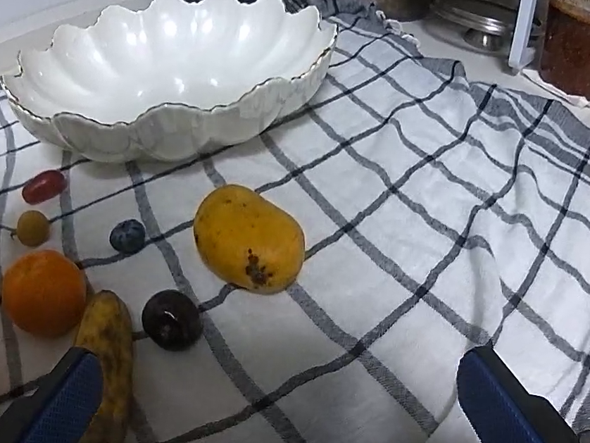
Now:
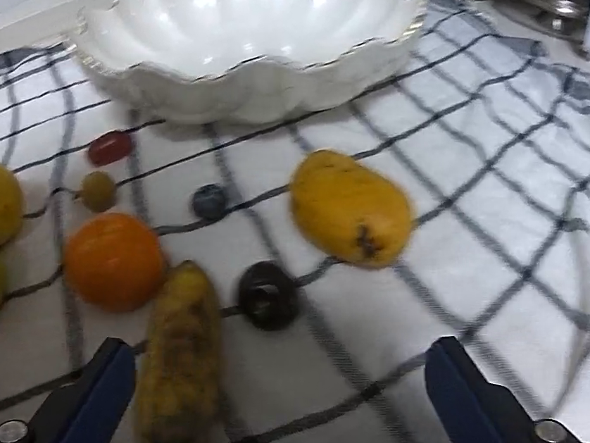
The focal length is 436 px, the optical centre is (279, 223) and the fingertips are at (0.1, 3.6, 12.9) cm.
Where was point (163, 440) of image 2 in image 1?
out of view
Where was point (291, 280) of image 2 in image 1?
[195, 306]
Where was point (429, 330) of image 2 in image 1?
[319, 348]
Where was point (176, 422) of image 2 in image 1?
[91, 430]
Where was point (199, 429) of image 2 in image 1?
[111, 436]
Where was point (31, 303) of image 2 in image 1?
out of view
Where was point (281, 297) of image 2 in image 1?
[181, 321]
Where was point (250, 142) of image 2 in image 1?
[169, 177]
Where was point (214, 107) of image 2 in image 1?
[131, 148]
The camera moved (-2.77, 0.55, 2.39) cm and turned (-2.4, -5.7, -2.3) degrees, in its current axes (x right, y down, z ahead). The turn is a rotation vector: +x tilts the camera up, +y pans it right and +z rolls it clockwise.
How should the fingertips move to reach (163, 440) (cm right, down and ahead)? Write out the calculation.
In image 1: out of view, so can't triangulate
Depth ≈ 12.7 cm
Right of the camera ≈ -3.8 cm
Down from the camera ≈ 7.2 cm
Offset = (right, down, depth) − fingertips = (-3.8, 7.2, 12.7) − (0.1, 3.6, 12.9) = (-3.9, 3.6, -0.2) cm
Is that point where the fingertips would close? no
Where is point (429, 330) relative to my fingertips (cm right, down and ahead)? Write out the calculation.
In image 1: (319, 348)
Lens distortion: too large to triangulate
Depth ≈ 17.7 cm
Right of the camera ≈ 6.5 cm
Down from the camera ≈ 4.7 cm
Offset = (right, down, depth) − fingertips = (6.5, 4.7, 17.7) − (0.1, 3.6, 12.9) = (6.4, 1.1, 4.8) cm
Is that point where the fingertips would close? no
